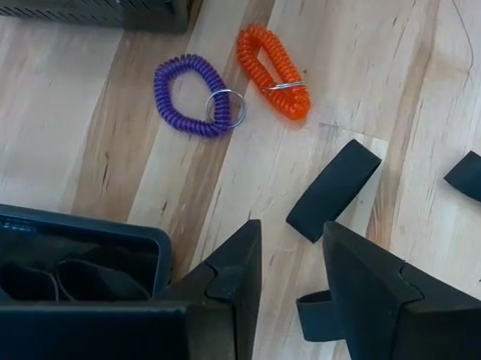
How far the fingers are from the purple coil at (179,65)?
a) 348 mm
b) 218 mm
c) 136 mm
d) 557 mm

c

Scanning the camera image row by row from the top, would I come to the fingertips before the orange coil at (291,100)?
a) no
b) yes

a

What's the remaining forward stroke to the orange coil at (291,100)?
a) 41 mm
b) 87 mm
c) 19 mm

b

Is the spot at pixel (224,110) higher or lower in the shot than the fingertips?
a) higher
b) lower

a

